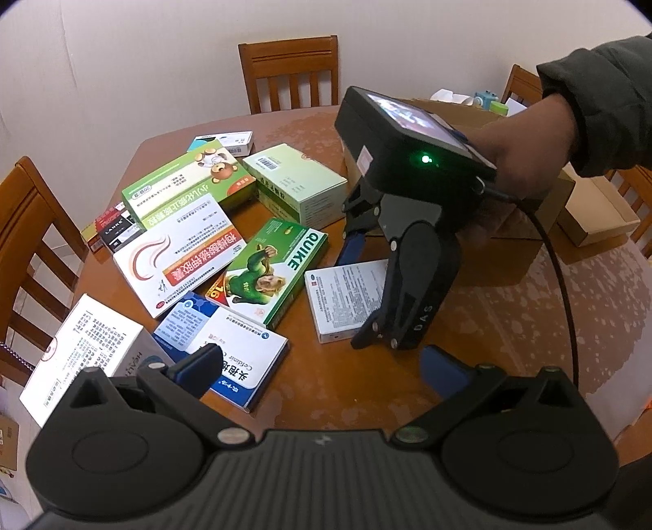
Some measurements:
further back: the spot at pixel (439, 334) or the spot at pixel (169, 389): the spot at pixel (439, 334)
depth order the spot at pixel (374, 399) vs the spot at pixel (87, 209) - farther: the spot at pixel (87, 209)
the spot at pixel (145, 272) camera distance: 26.0 centimeters
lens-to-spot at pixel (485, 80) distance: 110.9 centimeters
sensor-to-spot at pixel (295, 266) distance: 29.1 centimeters
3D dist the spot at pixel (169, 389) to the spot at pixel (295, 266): 22.1 centimeters
